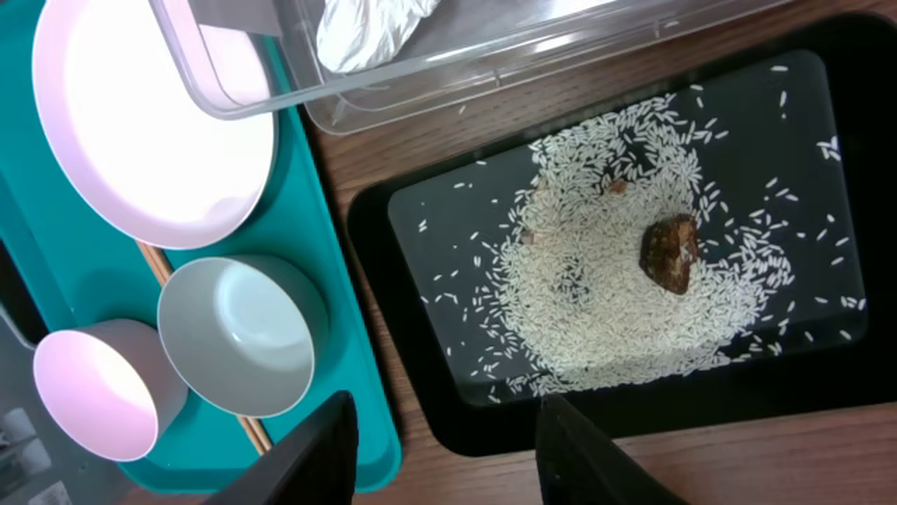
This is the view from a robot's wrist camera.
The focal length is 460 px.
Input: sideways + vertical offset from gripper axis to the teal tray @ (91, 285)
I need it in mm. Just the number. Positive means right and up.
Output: (-305, -117)
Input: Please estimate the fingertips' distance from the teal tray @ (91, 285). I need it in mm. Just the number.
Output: 421
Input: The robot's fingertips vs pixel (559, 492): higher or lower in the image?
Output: Higher
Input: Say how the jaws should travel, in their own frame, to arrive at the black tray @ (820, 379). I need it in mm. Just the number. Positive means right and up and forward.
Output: (207, -97, 126)
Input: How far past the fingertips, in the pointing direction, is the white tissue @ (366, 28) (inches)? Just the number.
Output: 7.2
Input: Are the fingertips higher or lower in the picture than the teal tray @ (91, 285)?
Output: Lower
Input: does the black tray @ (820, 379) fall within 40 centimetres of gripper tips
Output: Yep
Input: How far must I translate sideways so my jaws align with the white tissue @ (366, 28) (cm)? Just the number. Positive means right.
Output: -4.1
